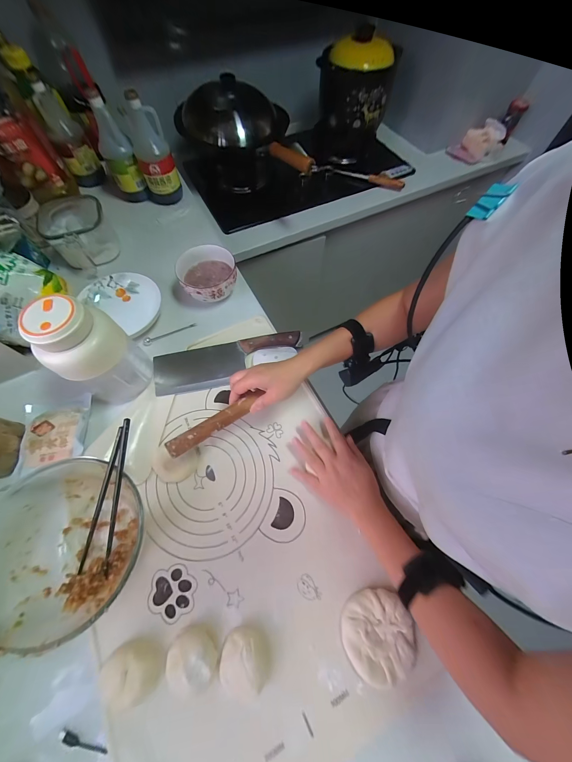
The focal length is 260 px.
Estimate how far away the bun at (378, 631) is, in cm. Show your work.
Edges: (378, 586), (378, 689)
Physical span ≈ 13.8 cm
Span in the image = 689 - 586 = 103 px
Distance from the camera = focal length · physical span / span in the image = 260 · 13.8 / 103 = 34.8 cm
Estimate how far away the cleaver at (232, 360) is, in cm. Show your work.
Edges: (152, 372), (301, 344)
Physical span ≈ 30.0 cm
Span in the image = √((301 - 152)² + (372 - 344)²) = 152 px
Distance from the camera = focal length · physical span / span in the image = 260 · 30.0 / 152 = 51.3 cm
